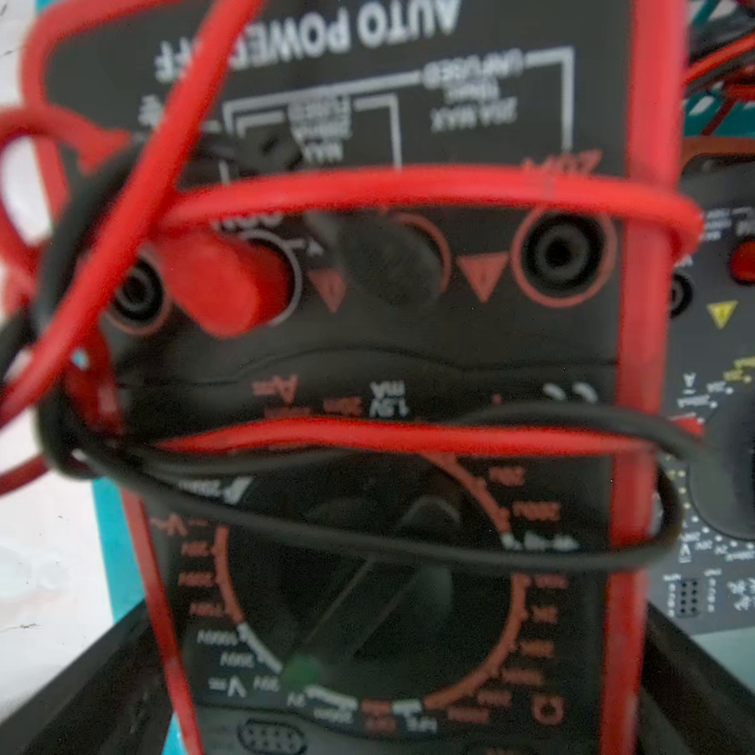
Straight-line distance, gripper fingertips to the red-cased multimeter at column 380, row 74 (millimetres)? 94 millimetres
